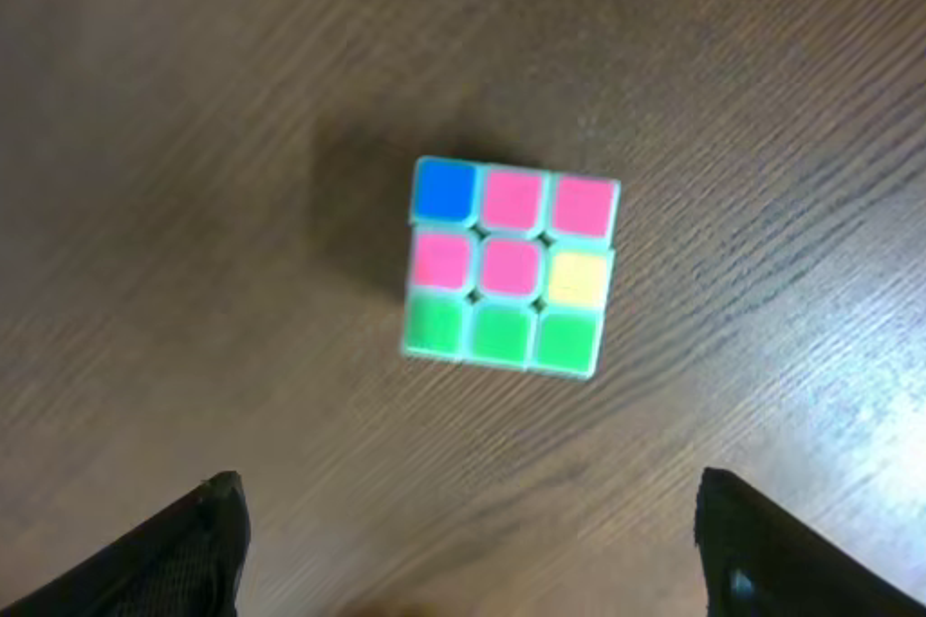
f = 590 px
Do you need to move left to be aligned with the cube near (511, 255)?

nope

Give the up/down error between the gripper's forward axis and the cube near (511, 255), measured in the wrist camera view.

1.3 cm up in the tool frame.

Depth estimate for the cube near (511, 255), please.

16.2 cm or so.

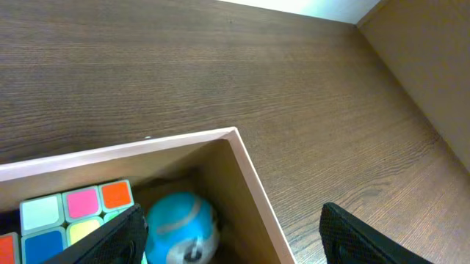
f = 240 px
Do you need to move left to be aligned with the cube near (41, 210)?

yep

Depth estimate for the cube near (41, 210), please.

13.3 cm or so.

